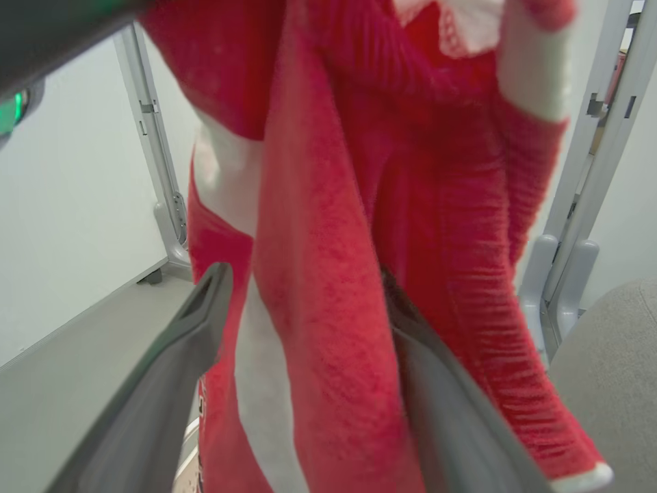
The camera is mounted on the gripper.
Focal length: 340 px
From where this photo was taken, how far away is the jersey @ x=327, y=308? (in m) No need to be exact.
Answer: 0.07 metres
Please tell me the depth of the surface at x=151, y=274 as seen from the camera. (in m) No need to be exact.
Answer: 0.96 metres
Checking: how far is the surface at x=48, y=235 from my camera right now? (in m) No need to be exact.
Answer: 0.64 metres
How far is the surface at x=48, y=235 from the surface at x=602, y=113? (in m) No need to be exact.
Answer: 1.06 metres
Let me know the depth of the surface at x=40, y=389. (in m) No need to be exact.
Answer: 0.64 metres
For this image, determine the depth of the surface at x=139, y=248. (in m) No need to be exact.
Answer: 0.86 metres
